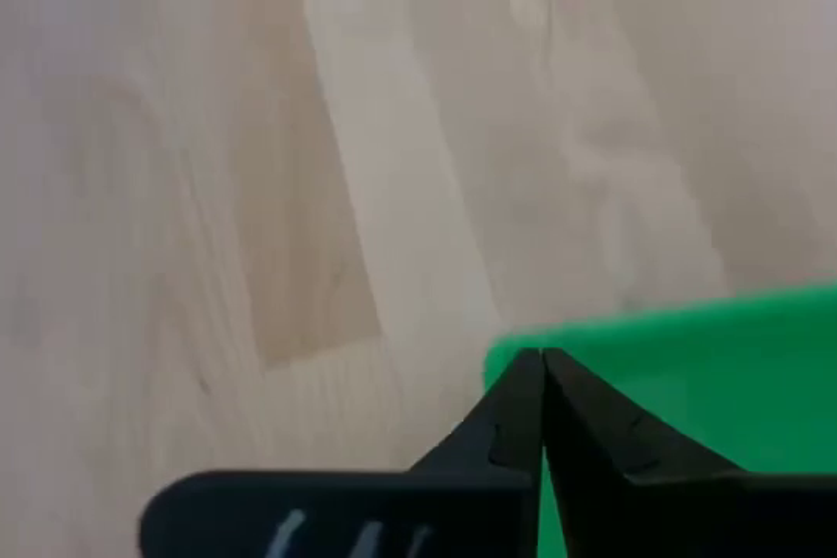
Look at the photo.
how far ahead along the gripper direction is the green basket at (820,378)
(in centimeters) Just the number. 6.5
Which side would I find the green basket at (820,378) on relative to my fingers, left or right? right
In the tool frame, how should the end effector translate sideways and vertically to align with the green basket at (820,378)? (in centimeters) right 11.3 and down 4.4
